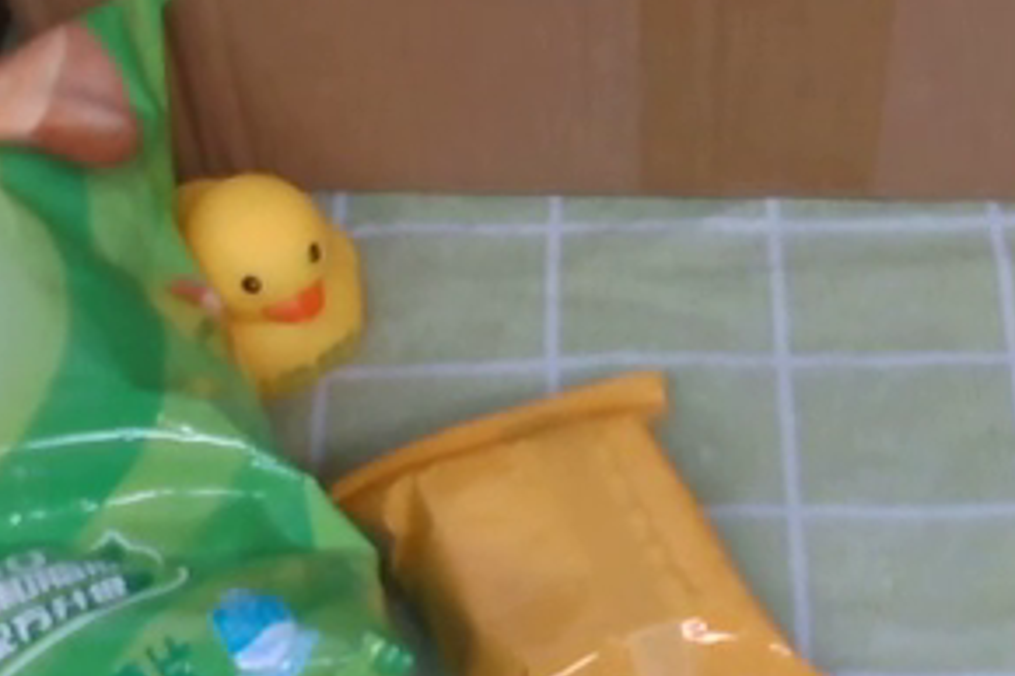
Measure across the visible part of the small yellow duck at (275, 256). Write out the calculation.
Actual size ≈ 4.3 cm
Edge pixels: (246, 177), (318, 374)
Apparent size = √((318 - 246)² + (374 - 177)²) = 210 px
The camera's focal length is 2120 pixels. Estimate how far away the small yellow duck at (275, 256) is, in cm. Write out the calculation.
Depth = focal length · actual size / apparent size = 2120 · 4.3 / 210 = 43.4 cm
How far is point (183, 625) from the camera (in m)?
0.315
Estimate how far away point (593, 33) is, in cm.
42.9
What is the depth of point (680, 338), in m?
0.445
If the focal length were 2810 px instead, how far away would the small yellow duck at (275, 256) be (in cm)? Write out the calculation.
Depth = focal length · actual size / apparent size = 2810 · 4.3 / 210 = 57.5 cm
